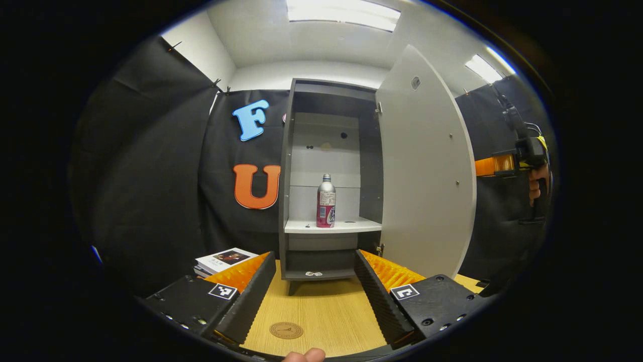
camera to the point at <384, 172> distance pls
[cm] around 52.2 cm
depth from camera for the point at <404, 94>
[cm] around 36.8 cm
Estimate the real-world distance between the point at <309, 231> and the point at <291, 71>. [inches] around 72.2 in
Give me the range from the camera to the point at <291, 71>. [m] around 1.360 m
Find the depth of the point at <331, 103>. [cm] around 61.4 cm
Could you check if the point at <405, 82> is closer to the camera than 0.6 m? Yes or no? yes
